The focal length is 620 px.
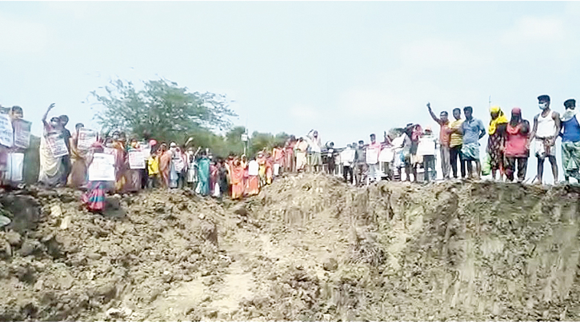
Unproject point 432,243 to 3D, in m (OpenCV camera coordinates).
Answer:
(2.35, 1.36, 10.27)

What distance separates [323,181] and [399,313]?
244 inches

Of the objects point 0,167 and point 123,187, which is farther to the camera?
point 123,187

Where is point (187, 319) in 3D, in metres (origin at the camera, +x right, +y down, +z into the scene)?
(-1.52, 2.34, 9.20)

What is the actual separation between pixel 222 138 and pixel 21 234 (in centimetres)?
2620

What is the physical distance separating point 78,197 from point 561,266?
796 cm

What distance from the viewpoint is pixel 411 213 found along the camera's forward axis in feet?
36.4

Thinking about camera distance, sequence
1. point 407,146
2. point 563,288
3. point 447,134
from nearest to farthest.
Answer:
point 563,288, point 447,134, point 407,146

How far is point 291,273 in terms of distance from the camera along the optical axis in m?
10.4

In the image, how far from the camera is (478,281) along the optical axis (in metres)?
9.50

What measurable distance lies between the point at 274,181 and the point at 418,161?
504 centimetres

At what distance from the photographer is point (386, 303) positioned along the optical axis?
32.3ft

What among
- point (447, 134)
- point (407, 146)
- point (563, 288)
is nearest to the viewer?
point (563, 288)

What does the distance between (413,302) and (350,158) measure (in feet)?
22.9

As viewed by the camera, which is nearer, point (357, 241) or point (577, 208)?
point (577, 208)

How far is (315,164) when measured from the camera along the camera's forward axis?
17453 mm

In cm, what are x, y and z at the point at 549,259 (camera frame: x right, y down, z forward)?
(389, 148, 934)

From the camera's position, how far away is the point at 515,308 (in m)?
9.16

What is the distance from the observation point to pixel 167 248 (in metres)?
11.0

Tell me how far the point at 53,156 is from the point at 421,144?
681 cm

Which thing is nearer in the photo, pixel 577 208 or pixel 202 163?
pixel 577 208

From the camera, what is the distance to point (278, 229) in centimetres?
1441

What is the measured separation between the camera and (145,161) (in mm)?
13000
